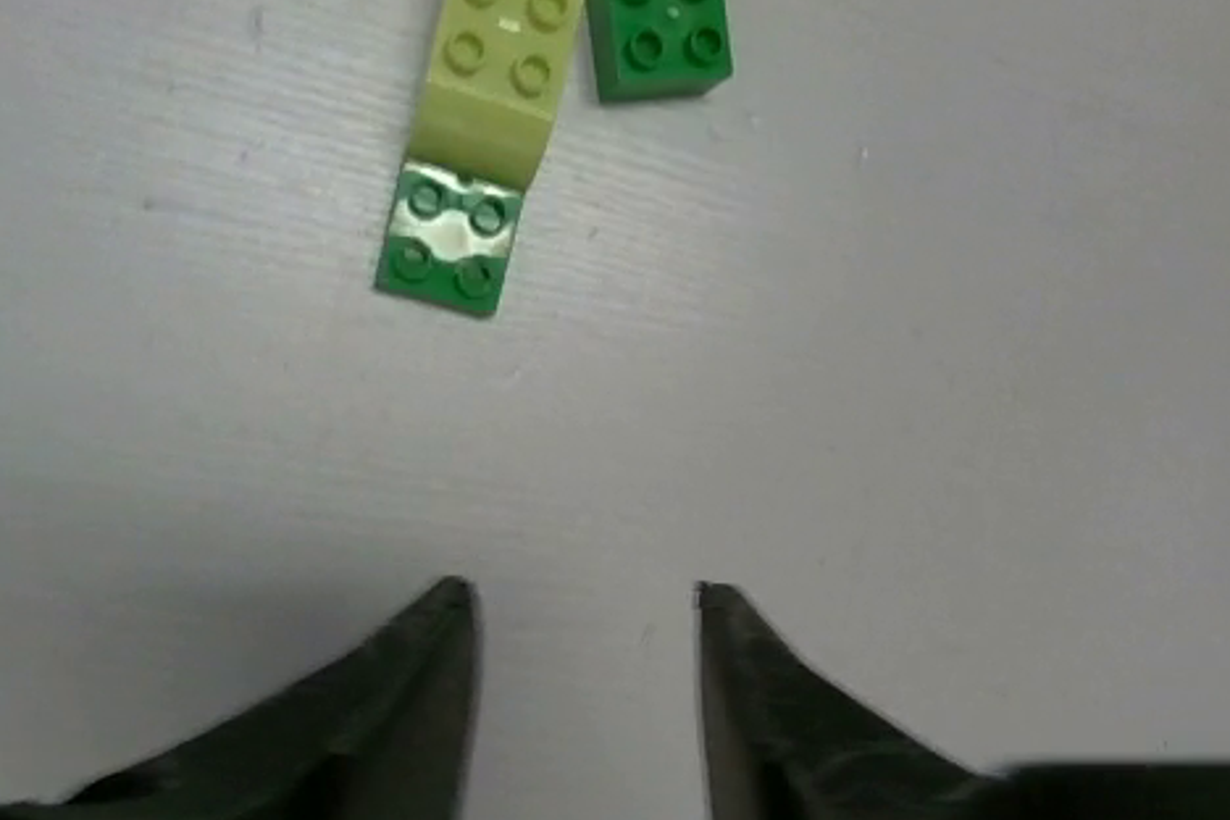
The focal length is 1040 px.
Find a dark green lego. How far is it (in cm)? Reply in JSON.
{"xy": [655, 3], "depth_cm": 25.8}
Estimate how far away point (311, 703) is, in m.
0.096
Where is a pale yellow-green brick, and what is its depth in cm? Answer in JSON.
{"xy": [503, 43], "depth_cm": 24.0}
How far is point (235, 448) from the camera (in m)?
0.263
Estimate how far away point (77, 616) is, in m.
0.258
